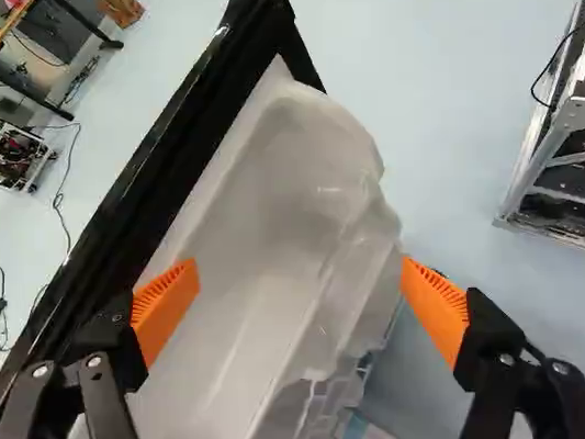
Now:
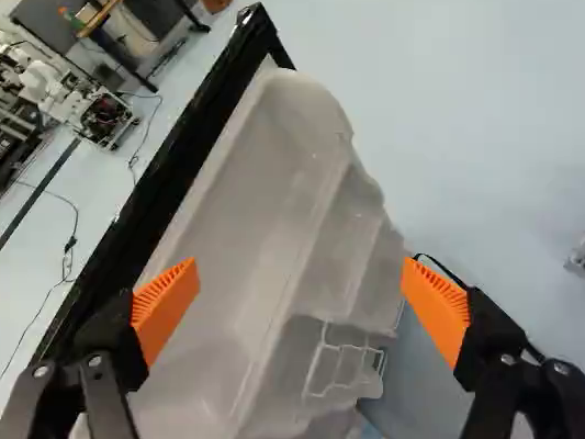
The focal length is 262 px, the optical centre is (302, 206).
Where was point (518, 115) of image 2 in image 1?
[432, 95]
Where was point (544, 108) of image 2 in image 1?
[453, 85]
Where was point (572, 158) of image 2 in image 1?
[482, 126]
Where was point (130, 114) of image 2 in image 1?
[45, 149]
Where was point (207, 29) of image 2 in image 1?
[120, 44]
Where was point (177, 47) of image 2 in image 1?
[88, 68]
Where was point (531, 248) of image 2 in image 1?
[463, 213]
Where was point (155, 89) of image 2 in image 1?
[70, 117]
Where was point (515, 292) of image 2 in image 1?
[457, 255]
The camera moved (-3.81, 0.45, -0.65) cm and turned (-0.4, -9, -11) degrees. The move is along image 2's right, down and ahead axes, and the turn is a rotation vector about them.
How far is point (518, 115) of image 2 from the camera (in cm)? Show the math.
Match in image 1: (432, 95)
Lens distortion: small
Corrected for the turn = (432, 95) rotated by (0.4, 9, 11) degrees = (510, 115)
Disparity in x = 510 - 518 = -8 px, too small to triangulate
Estimated depth ≈ 89.5 cm
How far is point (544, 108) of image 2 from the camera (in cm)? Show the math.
Match in image 1: (453, 85)
Lens distortion: too large to triangulate
Estimated depth ≈ 86.3 cm
